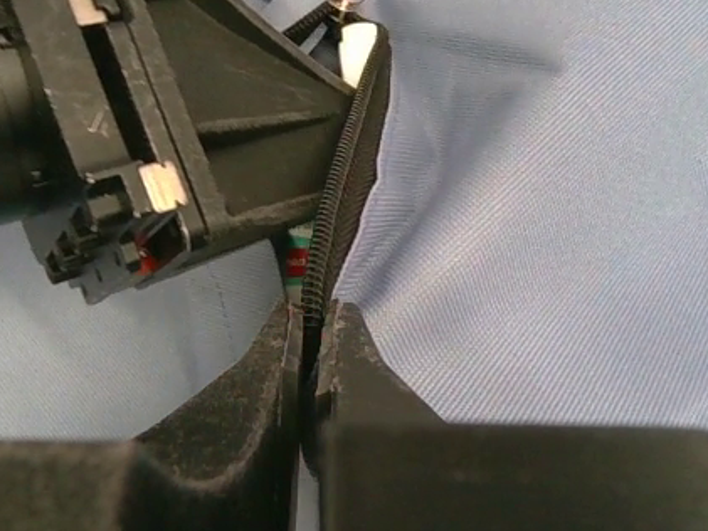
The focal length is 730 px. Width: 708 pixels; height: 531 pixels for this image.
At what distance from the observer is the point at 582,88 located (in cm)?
20.0

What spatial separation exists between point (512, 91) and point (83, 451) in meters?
0.186

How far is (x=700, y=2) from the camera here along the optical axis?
0.707 ft

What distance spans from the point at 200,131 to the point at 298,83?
34 mm

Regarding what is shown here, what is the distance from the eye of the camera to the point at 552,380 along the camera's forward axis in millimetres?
177

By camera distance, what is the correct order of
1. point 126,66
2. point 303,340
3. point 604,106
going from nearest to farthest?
point 303,340, point 126,66, point 604,106

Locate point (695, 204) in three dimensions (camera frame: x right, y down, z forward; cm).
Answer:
(9.5, -1.7, 20.2)

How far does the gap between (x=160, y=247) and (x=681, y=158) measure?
0.478 ft

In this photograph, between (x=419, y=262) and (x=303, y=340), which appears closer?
(x=303, y=340)

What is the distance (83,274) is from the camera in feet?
0.583

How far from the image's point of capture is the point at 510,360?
0.177 m

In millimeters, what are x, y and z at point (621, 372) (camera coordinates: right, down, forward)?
(67, 27, 183)

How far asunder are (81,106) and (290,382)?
7.0cm

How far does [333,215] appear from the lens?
0.537 ft

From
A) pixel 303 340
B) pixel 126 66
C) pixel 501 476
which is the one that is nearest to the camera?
pixel 501 476

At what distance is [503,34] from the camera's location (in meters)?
0.210

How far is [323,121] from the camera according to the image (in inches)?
7.27

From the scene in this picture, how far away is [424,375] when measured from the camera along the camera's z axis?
0.556ft

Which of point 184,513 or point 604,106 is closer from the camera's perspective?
point 184,513

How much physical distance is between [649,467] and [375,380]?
0.217 ft

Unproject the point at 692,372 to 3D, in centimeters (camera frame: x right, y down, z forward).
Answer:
(8.7, 2.7, 18.8)

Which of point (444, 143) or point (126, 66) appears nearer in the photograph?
point (126, 66)

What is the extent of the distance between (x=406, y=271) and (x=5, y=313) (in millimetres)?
148
